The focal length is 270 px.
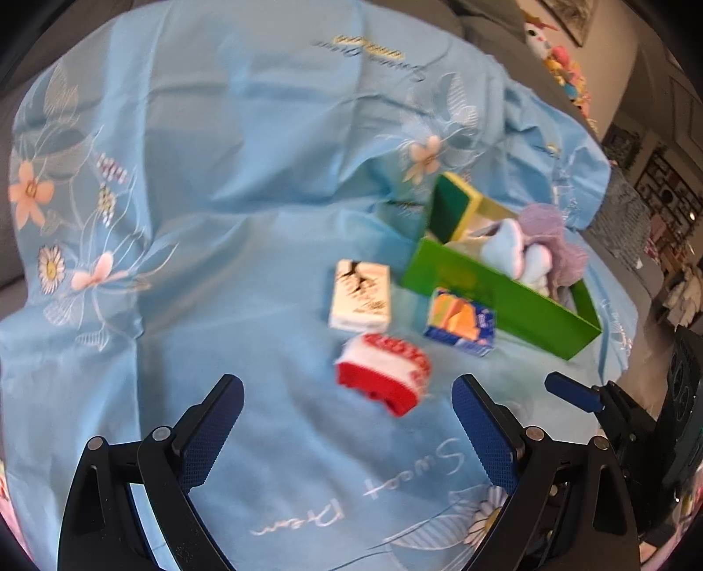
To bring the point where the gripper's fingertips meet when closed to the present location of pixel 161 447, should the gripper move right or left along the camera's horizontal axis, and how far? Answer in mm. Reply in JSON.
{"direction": "left", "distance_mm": 56}

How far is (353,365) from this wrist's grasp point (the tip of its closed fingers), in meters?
0.070

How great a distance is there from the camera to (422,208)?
436mm

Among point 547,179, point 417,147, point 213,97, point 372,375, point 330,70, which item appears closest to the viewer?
point 372,375

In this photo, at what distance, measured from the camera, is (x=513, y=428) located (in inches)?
2.66

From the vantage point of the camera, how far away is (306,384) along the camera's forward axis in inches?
8.31

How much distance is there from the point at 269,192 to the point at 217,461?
0.303 metres

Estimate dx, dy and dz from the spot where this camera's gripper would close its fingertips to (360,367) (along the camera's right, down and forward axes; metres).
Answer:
(0.009, 0.016, 0.067)

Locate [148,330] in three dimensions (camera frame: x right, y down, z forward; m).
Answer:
(-0.185, 0.028, 0.198)

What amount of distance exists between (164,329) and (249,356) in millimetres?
89

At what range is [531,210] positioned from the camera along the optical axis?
0.896ft

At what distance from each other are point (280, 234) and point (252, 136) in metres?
0.130

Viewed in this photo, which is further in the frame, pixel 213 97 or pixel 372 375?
pixel 213 97

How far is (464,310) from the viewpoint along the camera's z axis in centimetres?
25.6

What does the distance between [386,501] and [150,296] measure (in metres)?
0.257

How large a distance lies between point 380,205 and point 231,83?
0.279 m

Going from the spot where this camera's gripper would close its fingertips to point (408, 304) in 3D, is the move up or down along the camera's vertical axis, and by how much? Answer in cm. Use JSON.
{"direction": "up", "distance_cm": 2.9}

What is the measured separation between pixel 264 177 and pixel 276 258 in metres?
0.110

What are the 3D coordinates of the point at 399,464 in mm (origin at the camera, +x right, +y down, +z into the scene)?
(39, 127, 179)

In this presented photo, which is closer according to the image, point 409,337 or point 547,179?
point 409,337

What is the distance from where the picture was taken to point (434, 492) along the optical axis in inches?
6.48

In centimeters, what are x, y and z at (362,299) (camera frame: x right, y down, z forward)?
(1.3, 0.0, 24.8)

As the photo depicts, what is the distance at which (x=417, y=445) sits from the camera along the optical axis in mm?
191

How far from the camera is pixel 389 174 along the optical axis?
1.162 ft

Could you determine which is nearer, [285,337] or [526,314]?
[285,337]

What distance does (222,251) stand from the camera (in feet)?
0.855

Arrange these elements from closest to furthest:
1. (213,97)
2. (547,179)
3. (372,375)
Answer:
(372,375)
(213,97)
(547,179)
